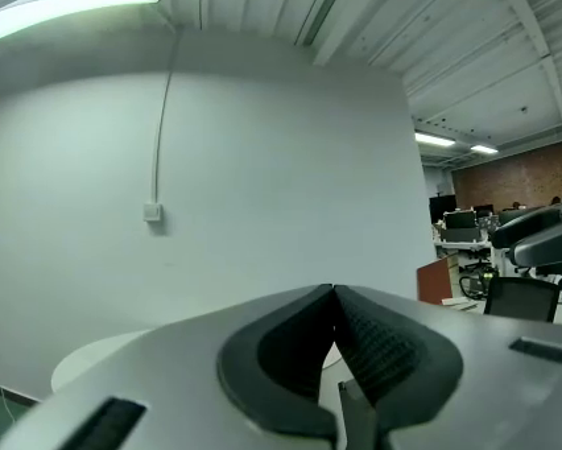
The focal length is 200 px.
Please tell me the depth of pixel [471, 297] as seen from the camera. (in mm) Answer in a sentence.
Pixel [471, 297] is at a depth of 2130 mm.

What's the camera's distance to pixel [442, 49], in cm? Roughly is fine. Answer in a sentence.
Pixel [442, 49] appears at a camera distance of 92 cm.

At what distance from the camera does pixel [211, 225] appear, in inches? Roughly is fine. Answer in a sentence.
Measured from the camera, pixel [211, 225] is 42 in away.

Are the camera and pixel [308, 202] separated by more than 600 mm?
Yes.

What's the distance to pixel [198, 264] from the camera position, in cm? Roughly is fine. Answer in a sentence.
Pixel [198, 264] sits 105 cm from the camera.

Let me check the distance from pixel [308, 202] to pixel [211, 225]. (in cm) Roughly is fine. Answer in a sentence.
The segment joining pixel [308, 202] and pixel [211, 225] has a length of 55 cm.

